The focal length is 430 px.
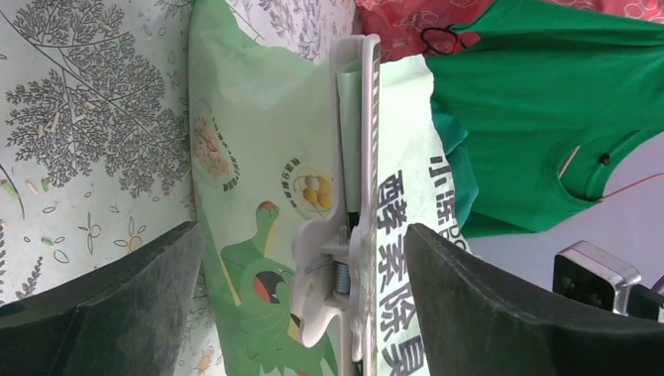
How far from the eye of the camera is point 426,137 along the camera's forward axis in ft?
0.622

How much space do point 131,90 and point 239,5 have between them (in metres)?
0.132

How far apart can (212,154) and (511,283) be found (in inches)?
7.26

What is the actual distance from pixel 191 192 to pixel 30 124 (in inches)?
4.84

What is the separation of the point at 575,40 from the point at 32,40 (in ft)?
1.771

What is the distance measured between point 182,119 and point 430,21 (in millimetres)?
506

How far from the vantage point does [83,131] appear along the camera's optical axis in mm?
190

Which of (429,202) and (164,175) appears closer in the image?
(429,202)

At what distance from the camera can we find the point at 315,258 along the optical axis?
0.493 feet

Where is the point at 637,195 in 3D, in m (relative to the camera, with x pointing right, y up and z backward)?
(0.519, -0.013, -0.746)

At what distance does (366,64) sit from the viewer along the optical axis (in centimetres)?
12.7

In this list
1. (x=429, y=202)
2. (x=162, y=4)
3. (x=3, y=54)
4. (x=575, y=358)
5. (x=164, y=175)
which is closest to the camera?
(x=575, y=358)

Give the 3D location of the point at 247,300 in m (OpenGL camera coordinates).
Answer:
(-0.052, -0.068, -0.257)

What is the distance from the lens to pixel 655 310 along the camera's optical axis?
253 mm

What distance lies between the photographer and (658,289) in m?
0.260

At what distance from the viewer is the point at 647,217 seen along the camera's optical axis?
28.96 inches

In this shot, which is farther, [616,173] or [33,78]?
[616,173]

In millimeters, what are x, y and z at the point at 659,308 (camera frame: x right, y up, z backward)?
(186, -68, -252)

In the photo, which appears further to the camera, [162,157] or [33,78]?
[162,157]

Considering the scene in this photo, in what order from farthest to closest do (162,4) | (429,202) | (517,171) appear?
1. (517,171)
2. (162,4)
3. (429,202)

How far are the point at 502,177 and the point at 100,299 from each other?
2.321 feet

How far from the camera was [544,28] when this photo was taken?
1.624 feet

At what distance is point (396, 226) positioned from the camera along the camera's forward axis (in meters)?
0.181
